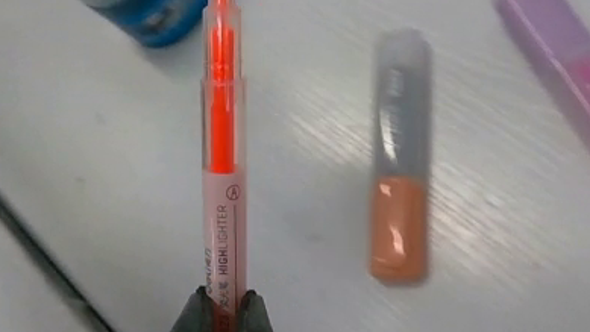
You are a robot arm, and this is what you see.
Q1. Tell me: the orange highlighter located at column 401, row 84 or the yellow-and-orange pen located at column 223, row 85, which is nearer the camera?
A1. Of the orange highlighter located at column 401, row 84 and the yellow-and-orange pen located at column 223, row 85, the one in front from the camera's view is the yellow-and-orange pen.

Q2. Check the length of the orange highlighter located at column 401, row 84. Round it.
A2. The maximum extent of the orange highlighter located at column 401, row 84 is roughly 5 inches.

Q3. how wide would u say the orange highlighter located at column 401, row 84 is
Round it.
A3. The orange highlighter located at column 401, row 84 is approximately 1 inch in width.

